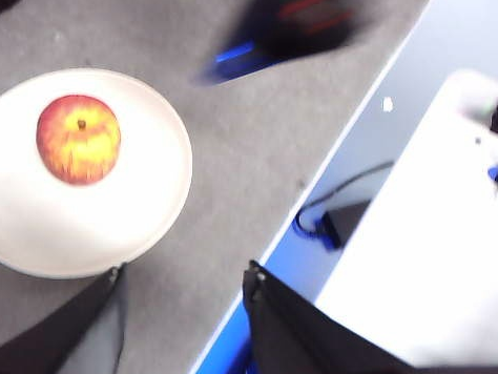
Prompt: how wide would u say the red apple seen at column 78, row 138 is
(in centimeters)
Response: Approximately 6.9cm.

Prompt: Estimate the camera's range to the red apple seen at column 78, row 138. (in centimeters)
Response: 38.9cm, roughly.

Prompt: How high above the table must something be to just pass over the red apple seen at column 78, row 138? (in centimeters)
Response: It reaches 6.0cm.

